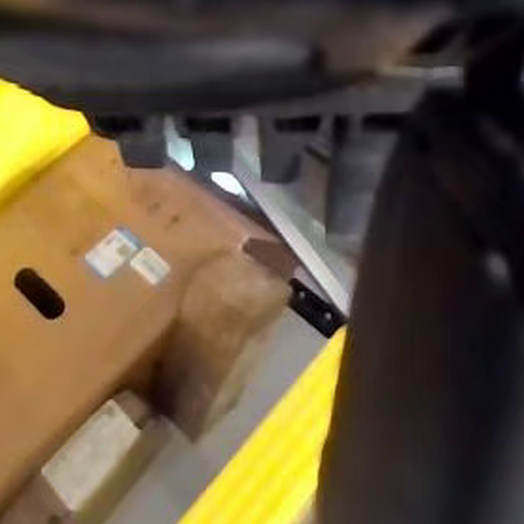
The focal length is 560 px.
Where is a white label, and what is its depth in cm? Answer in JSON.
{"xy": [118, 246], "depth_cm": 65.0}
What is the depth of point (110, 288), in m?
0.628
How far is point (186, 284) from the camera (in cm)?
62.2
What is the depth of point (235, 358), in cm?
60.5
